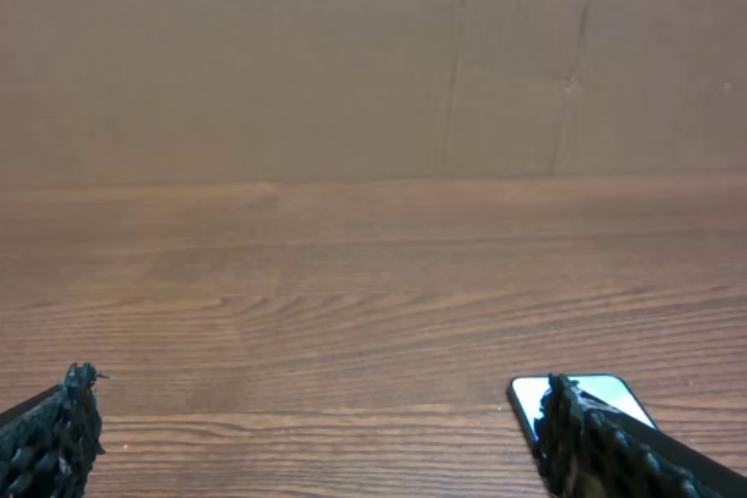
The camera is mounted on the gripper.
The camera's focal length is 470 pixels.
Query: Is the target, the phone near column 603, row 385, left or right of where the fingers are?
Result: Right.
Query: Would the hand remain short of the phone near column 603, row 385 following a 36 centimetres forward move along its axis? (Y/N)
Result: N.
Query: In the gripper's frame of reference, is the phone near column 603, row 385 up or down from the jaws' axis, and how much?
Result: Down 14.6 centimetres.
